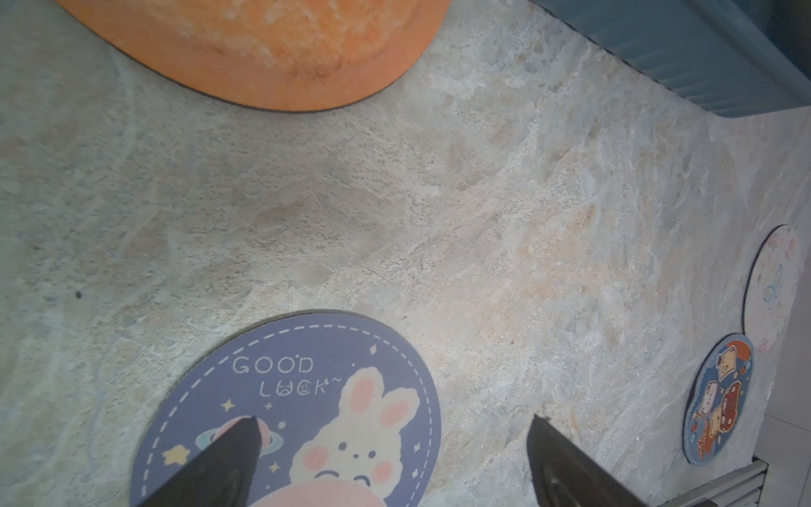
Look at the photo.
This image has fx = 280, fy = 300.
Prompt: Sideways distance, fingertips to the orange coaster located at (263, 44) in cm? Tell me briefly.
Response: About 6.1 cm to the left, I think.

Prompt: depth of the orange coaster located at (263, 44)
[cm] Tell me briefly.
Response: Looks like 13.0 cm.

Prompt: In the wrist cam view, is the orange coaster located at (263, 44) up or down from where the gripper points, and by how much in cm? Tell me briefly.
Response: Just 11.2 cm up.

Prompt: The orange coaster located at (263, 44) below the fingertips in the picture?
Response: No.

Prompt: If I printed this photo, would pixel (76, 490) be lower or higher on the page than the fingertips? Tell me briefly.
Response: In the photo, pixel (76, 490) appears lower than the fingertips.

